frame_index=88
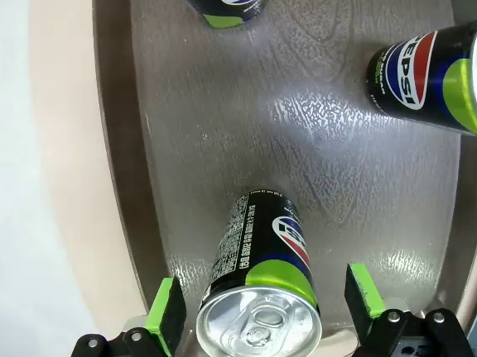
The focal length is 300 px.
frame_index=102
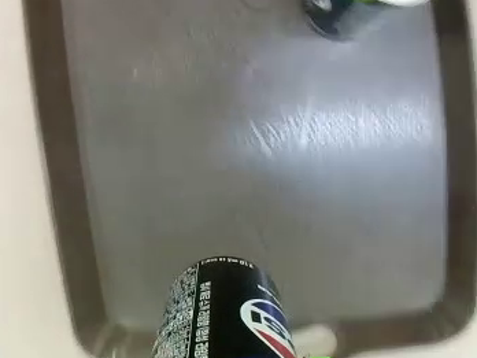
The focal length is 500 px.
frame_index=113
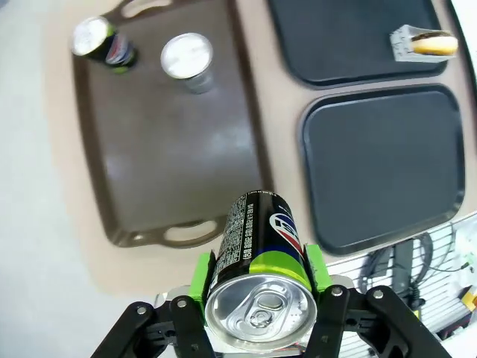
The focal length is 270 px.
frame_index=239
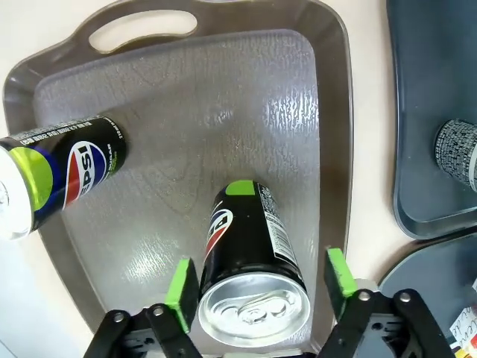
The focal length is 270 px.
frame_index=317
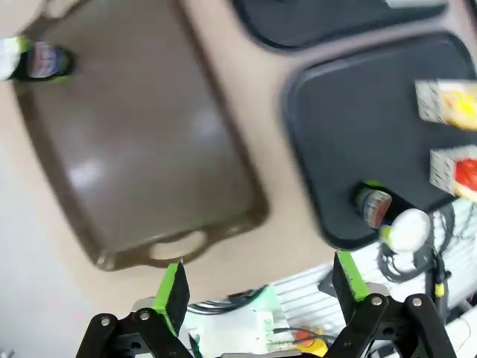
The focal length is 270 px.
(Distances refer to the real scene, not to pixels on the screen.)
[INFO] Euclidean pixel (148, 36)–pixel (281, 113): 193 mm
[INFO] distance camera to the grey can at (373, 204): 292 mm
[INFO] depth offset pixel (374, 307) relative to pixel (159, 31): -194 mm
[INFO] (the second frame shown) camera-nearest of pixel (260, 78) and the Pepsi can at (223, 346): the Pepsi can at (223, 346)
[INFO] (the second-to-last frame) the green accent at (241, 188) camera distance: 196 mm
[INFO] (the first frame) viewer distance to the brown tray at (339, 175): 210 mm
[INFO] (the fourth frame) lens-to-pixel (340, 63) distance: 164 mm
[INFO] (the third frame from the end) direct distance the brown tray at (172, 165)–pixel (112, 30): 221 mm
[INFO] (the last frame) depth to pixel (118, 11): 274 mm
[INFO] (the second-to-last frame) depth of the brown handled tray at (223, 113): 195 mm
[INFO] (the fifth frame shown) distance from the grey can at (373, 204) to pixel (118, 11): 398 mm
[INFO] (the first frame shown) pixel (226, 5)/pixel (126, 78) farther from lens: pixel (126, 78)
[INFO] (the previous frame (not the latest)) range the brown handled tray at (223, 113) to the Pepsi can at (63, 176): 119 mm
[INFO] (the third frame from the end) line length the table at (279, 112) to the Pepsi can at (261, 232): 294 mm
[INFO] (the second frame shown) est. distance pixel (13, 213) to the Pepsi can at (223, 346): 269 mm
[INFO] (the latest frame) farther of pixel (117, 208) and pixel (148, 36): pixel (117, 208)
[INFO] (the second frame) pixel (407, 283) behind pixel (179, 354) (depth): 201 mm
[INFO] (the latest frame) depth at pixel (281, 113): 320 mm
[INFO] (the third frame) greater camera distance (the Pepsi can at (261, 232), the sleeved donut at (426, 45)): the sleeved donut
